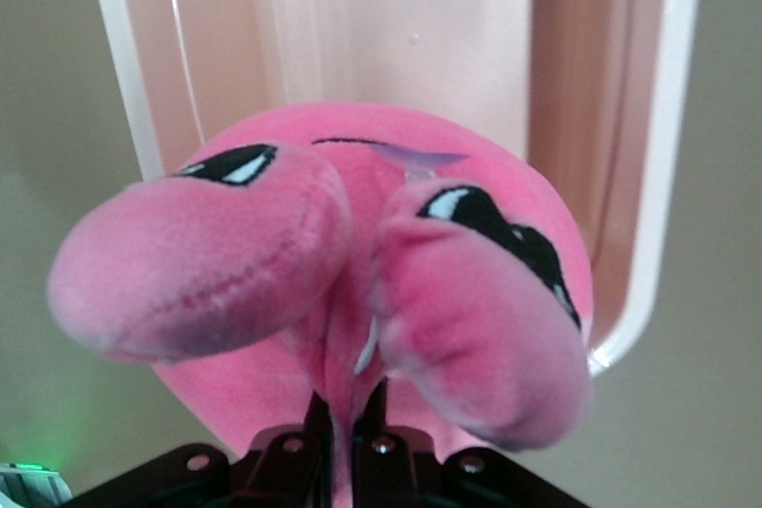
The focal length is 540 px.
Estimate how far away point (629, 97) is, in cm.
23.8
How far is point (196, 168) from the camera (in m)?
0.12
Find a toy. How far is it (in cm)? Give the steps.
Pixel: (336, 247)
Opposite edges: (186, 166), (556, 441)
Size in pixels = √((556 − 186)² + (441 − 166)²) = 461 px
Real size ≈ 10.0 cm
Distance from the camera = focal length × real size ÷ size in pixels = 540 × 10.0 ÷ 461 = 11.7 cm
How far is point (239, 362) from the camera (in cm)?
15.7
